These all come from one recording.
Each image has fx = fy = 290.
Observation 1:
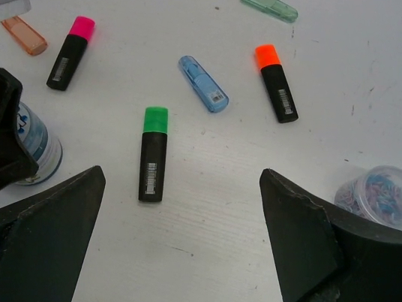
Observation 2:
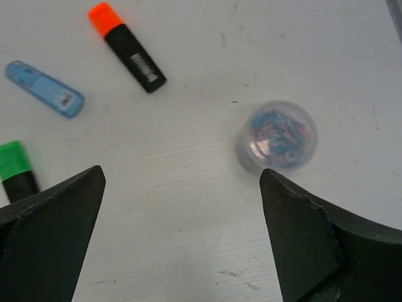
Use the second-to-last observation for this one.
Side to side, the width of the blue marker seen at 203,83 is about 26 millimetres.
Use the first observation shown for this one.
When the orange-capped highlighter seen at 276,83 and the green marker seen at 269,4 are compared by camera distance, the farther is the green marker.
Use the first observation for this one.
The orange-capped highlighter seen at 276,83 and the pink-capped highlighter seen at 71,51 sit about 251 millimetres from each other.
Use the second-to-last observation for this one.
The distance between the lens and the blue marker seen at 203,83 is 348 millimetres.
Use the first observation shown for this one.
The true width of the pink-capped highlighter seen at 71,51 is 27 millimetres.
